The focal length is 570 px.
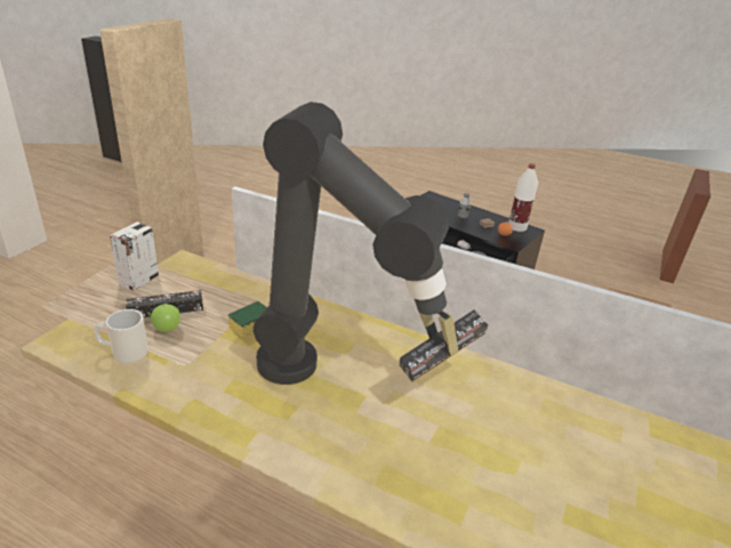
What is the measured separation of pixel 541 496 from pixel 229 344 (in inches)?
30.17

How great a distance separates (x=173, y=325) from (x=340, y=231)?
63.1 centimetres

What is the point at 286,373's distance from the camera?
1.25 meters

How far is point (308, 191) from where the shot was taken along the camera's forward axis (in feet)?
3.43

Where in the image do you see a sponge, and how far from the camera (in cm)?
[246, 317], 140.6 cm

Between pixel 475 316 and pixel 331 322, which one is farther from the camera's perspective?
pixel 331 322

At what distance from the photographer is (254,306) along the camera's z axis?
144.9cm

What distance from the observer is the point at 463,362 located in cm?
138.5

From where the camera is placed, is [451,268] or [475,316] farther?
[451,268]

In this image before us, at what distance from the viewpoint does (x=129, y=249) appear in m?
1.48

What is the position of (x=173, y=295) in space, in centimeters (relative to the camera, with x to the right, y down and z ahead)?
(-50.7, 5.6, 146.5)

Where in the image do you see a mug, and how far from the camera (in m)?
(125, 339), 1.256 m

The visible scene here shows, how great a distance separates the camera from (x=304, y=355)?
4.289ft

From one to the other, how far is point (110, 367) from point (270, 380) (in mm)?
374

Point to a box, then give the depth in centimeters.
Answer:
[135,256], 150.1 centimeters

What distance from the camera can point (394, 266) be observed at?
3.226 feet

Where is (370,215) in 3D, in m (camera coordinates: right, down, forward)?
(0.009, -0.102, 0.982)

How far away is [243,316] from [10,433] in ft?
4.05

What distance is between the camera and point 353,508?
3.338 feet
